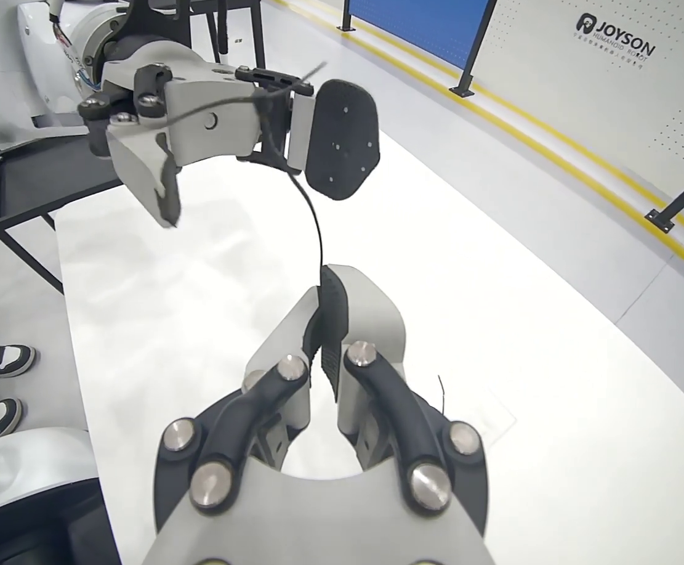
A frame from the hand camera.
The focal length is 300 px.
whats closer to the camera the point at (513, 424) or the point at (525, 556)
The point at (525, 556)
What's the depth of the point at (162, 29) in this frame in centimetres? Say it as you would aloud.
Sixteen centimetres
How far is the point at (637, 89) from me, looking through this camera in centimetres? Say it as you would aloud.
One hundred twenty-one centimetres
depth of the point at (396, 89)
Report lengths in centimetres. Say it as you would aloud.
One hundred ninety centimetres
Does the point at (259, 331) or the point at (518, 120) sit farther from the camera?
The point at (518, 120)
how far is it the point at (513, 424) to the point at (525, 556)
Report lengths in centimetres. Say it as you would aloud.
Eleven centimetres
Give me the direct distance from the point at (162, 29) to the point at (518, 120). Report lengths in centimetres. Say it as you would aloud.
Two hundred two centimetres
